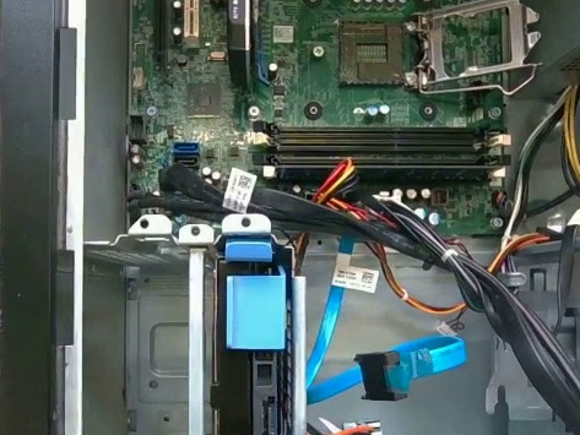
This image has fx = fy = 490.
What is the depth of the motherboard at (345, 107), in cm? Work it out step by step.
Real span: about 24.3 cm
Edge pixels: (130, 107), (503, 107)
Span in pixels = 503 - 130 = 373 px
Depth = focal length * real span / span in pixels = 490 * 24.3 / 373 = 31.9 cm
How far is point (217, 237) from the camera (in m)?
0.175
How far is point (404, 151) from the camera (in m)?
0.306
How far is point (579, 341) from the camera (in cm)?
28.5
